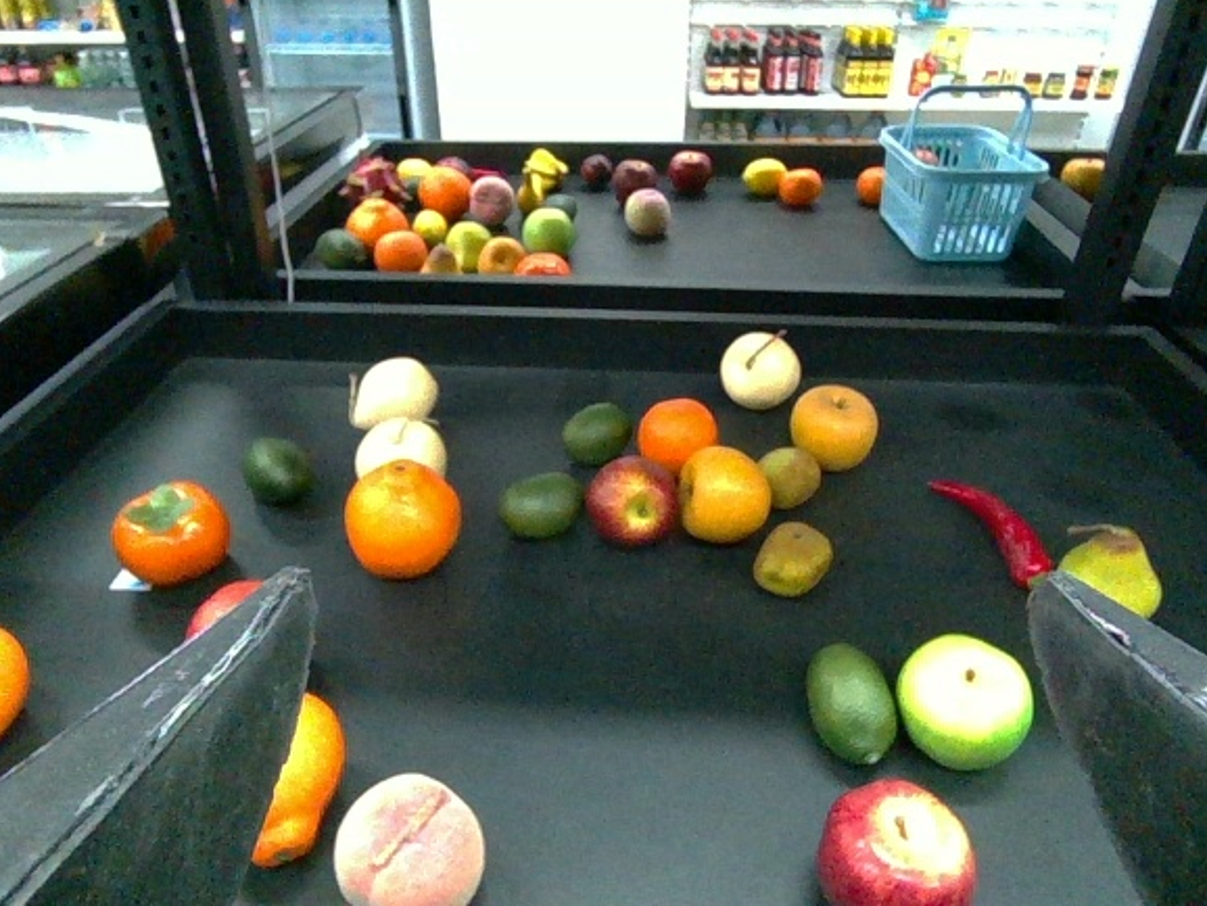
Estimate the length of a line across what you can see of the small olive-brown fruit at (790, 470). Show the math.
Real size ≈ 5.6 cm
Edge pixels: (782, 446), (802, 503)
Size in pixels = sqrt((802 - 782)^2 + (503 - 446)^2) = 60 px
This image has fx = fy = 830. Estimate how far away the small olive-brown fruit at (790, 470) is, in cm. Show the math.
Depth = focal length * real size / size in pixels = 830 * 5.6 / 60 = 77.5 cm
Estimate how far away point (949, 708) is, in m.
0.53
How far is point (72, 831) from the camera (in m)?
0.06
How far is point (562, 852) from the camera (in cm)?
50.6
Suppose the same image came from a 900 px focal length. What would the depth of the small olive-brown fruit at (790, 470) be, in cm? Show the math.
Depth = focal length * real size / size in pixels = 900 * 5.6 / 60 = 84.0 cm
